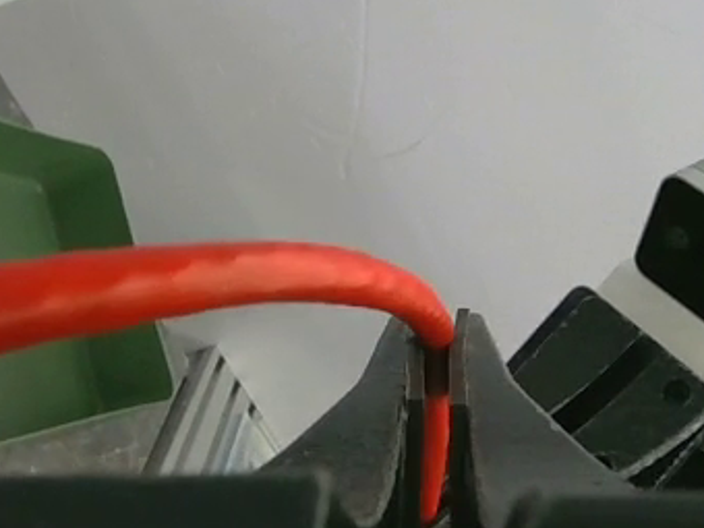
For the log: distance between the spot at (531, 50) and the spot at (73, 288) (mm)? Around 584mm.
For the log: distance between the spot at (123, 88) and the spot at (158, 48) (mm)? Around 44mm.
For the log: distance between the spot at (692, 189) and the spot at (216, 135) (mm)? Around 483mm.
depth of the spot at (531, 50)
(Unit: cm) Around 60.5cm.
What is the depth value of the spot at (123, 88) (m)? Around 0.653m.
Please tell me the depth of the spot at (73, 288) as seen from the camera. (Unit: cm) Around 6.8cm.
